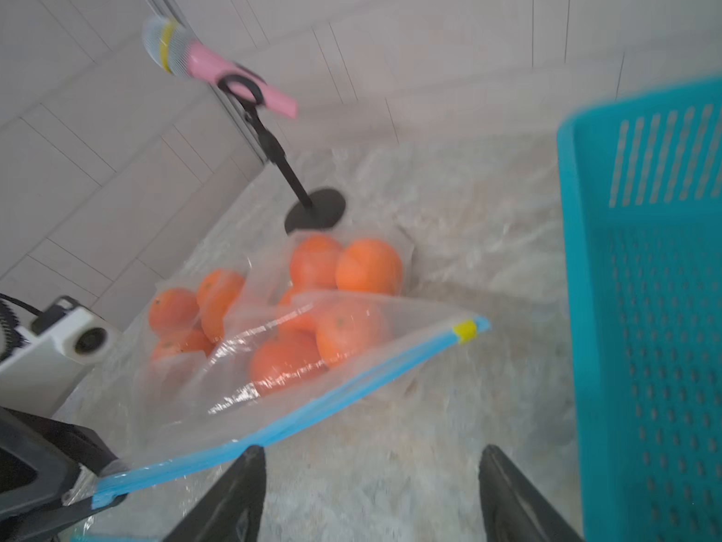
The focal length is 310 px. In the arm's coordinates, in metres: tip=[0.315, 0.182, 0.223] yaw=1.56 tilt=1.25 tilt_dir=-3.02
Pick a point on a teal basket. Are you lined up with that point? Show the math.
Teal basket: at (694, 175)
Going straight down, the gripper lands at: (475, 536)
Gap right in the image ≈ 0.261 m
Gap up in the image ≈ 0.238 m
Image right, in the arm's axes = (cos(yaw), sin(yaw)) = (cos(1.56), sin(1.56)) = (0.011, 1.000)
Image up, in the arm's axes = (-sin(yaw), cos(yaw)) = (-1.000, 0.011)
Move = gap right × image right + gap up × image up = 0.261 × (0.011, 1.000) + 0.238 × (-1.000, 0.011) = (-0.235, 0.264) m
New position = tip + move = (0.315, 0.182) + (-0.235, 0.264) = (0.080, 0.446) m
Length of the move = √((-0.235)² + 0.264²) = 0.353 m
Lined up (within 0.02 m)? 0.353 ≥ 0.02, so no
